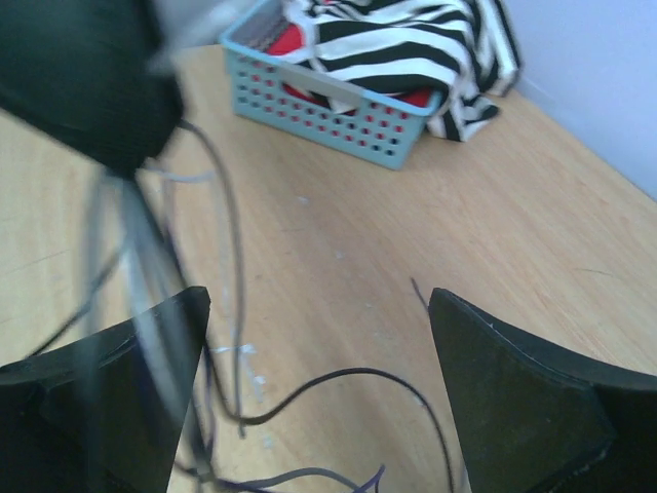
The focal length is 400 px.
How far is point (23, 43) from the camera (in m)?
0.061
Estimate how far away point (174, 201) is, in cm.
35.3
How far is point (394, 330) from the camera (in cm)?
31.1
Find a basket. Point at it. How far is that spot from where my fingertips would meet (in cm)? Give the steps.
Where the fingertips would meet: pixel (315, 297), depth ~ 14.9 cm
Basket: pixel (380, 133), depth ~ 39.8 cm
Ahead = object depth - fingertip depth = 39.8 - 14.9 = 24.9 cm
Right of the fingertips ~ 5.5 cm
Down from the fingertips ~ -13.2 cm
Straight-line distance = sqrt(ahead**2 + right**2 + down**2) = sqrt(24.9**2 + 5.5**2 + (-13.2)**2) = 28.7 cm
